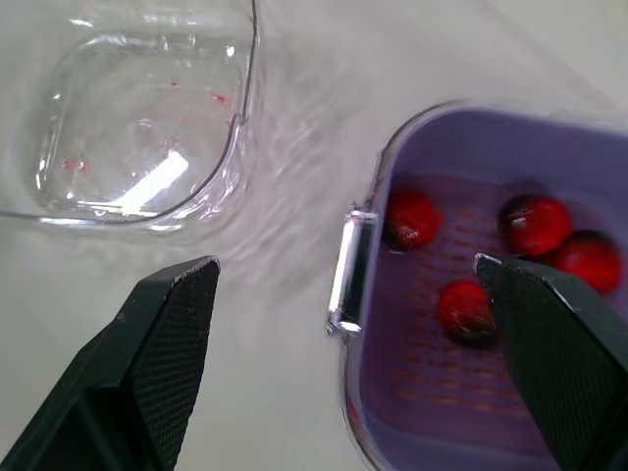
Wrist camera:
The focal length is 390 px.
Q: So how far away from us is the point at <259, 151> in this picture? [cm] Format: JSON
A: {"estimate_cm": 22.3}
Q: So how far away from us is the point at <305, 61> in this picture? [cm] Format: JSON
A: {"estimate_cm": 23.4}
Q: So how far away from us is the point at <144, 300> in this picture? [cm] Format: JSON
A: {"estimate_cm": 7.0}
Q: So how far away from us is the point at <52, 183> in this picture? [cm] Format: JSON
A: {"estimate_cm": 21.9}
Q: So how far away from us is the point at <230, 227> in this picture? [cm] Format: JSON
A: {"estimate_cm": 21.5}
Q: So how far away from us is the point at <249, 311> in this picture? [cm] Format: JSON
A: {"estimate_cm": 20.6}
